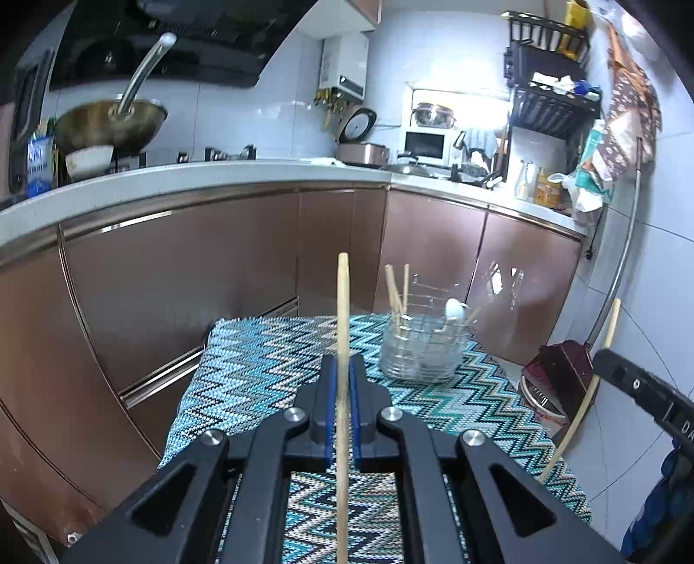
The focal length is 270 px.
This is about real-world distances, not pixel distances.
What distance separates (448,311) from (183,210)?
48.3 cm

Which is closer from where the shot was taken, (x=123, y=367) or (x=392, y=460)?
(x=392, y=460)

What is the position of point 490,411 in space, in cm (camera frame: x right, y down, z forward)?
(25.2, 20.5, 37.3)

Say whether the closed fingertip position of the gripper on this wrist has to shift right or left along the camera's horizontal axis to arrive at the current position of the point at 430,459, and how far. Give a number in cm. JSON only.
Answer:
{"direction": "right", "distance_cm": 2.4}

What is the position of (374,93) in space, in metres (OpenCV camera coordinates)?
(0.207, -1.360, 1.440)

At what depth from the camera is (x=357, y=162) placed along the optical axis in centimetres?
143.0

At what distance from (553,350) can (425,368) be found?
24.92 inches

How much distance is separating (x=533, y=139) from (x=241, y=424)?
1.810m

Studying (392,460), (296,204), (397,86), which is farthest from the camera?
(397,86)

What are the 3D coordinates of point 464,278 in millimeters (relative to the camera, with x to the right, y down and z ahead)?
(529, -61, 1084)

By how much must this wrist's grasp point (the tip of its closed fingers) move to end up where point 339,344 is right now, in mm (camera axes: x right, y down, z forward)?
(-2, -8, 3)

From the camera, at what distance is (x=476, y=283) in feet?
3.483

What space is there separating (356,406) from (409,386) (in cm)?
38.3

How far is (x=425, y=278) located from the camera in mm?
1184

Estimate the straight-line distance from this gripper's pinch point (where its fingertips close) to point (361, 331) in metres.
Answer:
0.440

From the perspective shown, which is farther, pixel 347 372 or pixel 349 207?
pixel 349 207

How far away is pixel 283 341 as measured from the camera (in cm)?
51.9

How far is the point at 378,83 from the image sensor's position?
1.396 m

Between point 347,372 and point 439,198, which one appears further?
point 439,198

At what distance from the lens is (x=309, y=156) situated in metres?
1.412

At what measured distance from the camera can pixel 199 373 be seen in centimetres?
40.9

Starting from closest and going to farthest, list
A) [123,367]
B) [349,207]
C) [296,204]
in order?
[123,367] → [296,204] → [349,207]

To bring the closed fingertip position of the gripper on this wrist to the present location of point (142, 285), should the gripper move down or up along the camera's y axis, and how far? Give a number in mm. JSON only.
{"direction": "up", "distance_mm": 47}

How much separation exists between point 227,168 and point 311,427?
507mm

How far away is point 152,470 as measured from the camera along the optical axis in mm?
422

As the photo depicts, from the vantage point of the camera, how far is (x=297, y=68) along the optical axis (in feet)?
3.460

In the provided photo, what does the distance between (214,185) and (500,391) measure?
0.665m
